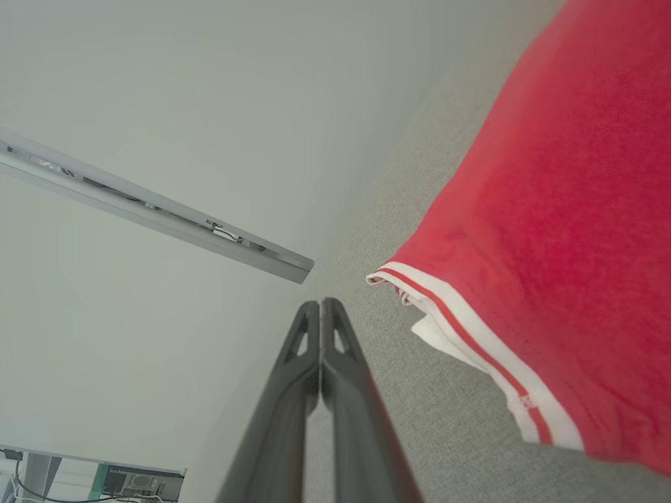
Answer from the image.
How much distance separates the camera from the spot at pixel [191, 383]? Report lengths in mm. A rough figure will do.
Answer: Close to 946 mm.
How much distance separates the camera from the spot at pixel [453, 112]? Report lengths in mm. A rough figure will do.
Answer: Close to 330 mm.
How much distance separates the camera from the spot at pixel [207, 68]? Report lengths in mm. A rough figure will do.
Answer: Close to 579 mm.
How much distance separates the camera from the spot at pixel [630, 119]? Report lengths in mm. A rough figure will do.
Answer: Close to 114 mm.
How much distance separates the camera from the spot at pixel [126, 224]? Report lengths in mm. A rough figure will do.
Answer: Close to 685 mm.
